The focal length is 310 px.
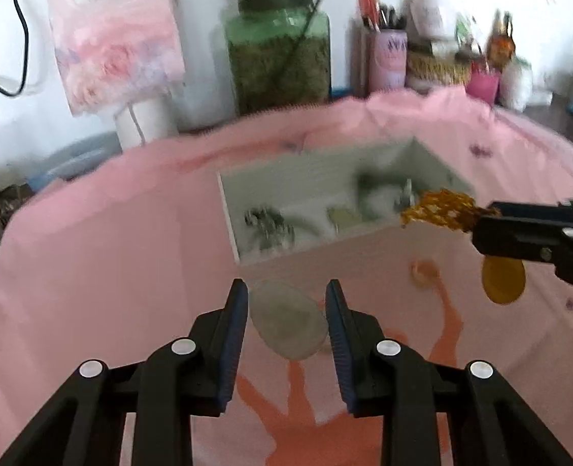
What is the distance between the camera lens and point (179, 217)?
27.4cm

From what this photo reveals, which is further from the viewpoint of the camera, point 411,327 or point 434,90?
point 434,90

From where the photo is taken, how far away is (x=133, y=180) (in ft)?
0.977

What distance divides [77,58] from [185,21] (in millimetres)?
153

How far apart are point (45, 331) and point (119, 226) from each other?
0.124 metres

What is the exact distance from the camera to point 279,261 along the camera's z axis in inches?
7.30

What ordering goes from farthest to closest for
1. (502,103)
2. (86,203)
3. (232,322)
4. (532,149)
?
(502,103) → (532,149) → (86,203) → (232,322)

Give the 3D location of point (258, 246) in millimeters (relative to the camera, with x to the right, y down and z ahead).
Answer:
(-21, 11, 238)

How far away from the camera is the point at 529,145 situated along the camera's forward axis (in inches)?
13.02

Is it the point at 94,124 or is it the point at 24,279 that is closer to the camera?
the point at 24,279

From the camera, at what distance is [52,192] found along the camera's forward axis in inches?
10.54

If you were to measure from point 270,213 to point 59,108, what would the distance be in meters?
0.347

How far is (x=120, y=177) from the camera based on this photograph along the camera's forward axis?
0.296 meters

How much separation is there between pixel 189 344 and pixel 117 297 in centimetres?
17.3

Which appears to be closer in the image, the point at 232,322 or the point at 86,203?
the point at 232,322

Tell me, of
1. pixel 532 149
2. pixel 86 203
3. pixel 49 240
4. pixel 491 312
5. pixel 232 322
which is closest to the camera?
pixel 232 322

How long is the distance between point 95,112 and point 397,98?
369 mm

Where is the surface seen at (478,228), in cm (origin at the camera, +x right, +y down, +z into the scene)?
(9.0, -0.1, 12.7)

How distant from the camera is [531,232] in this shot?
0.104 metres

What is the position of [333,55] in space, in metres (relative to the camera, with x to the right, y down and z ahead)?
(0.069, -0.255, 0.396)

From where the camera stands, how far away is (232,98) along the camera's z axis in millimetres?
400

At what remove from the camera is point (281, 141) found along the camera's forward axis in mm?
333

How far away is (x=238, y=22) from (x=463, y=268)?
0.323 meters
